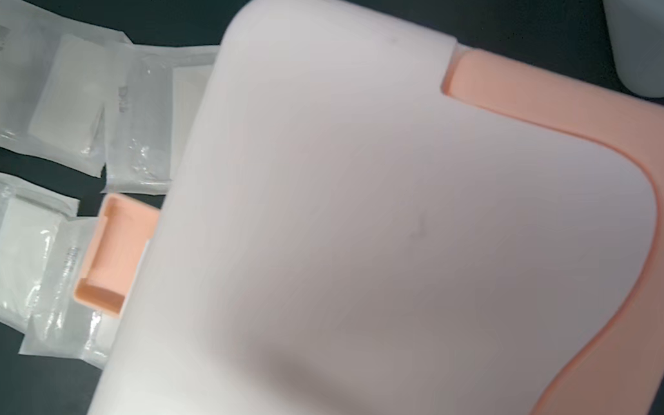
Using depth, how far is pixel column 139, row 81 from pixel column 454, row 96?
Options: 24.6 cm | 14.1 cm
24.6 cm
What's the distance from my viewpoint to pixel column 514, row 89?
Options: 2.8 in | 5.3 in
5.3 in
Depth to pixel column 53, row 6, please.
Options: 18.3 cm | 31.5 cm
31.5 cm
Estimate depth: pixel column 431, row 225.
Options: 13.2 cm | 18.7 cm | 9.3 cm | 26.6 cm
13.2 cm
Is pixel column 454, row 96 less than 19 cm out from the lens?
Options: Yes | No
Yes
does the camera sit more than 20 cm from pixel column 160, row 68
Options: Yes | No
Yes
